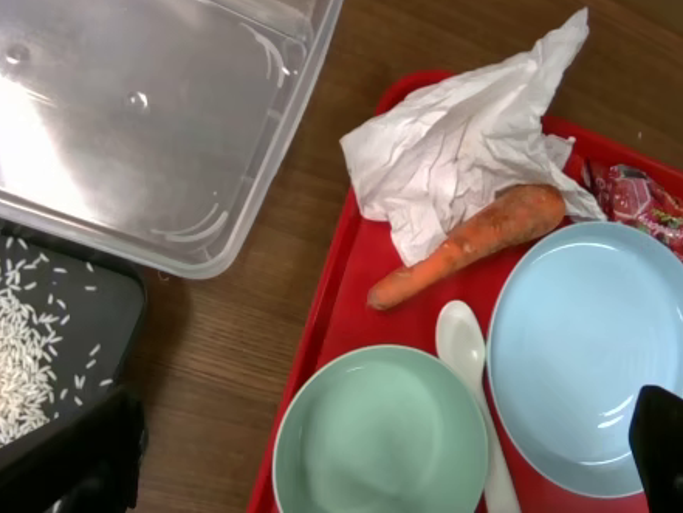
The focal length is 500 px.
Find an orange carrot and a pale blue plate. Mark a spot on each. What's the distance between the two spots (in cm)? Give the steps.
Orange carrot: at (473, 241), depth ≈ 31.9 cm
Pale blue plate: at (601, 354), depth ≈ 36.2 cm
Difference across the image ≈ 12.9 cm
Depth difference = 36.2 - 31.9 = 4.3 cm
Total distance = √(difference across the image² + depth difference²) = √(12.9² + 4.3²) = 13.6 cm
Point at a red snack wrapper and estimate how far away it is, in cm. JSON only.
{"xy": [652, 202], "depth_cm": 38.5}
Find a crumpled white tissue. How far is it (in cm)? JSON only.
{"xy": [462, 132], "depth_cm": 32.7}
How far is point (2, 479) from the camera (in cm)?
6.2
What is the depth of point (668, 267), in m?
0.372
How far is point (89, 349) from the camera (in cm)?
28.1
